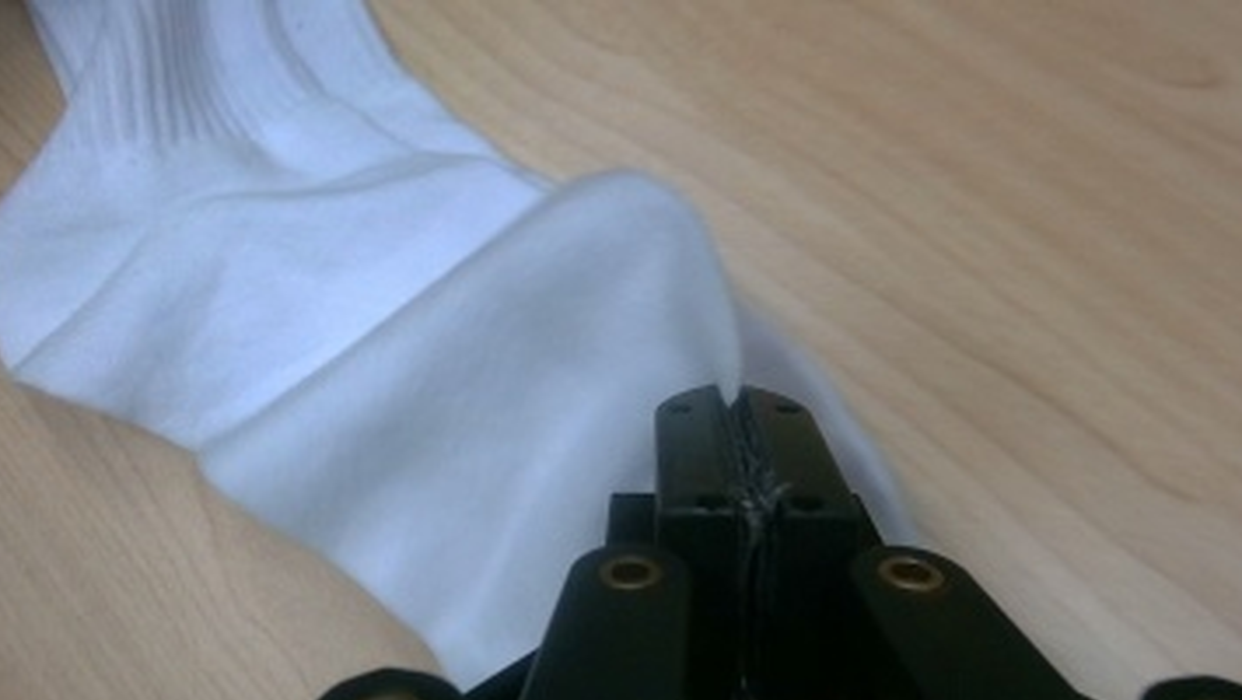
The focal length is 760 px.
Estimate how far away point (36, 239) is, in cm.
16.2
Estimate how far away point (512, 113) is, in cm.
17.7
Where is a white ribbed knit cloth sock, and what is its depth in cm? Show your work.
Location: (236, 204)
Opposite edges: (290, 534), (536, 177)
Size in pixels = √((536 - 290)² + (534 - 177)²) = 434 px
Actual size ≈ 8.9 cm
Distance = focal length · actual size / size in pixels = 760 · 8.9 / 434 = 15.6 cm
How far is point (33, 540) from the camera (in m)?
0.145
